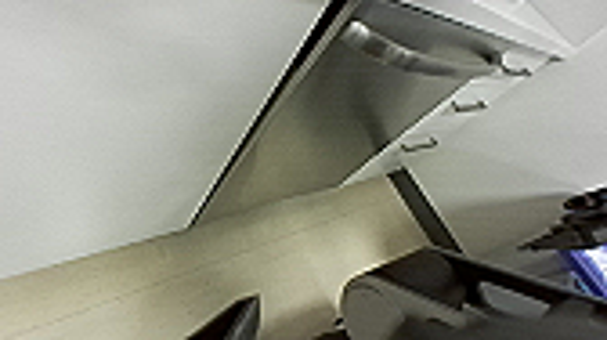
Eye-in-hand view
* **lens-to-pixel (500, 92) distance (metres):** 1.2
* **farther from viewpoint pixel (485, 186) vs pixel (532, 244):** pixel (485, 186)
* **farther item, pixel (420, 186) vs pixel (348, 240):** pixel (420, 186)
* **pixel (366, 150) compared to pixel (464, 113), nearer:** pixel (366, 150)
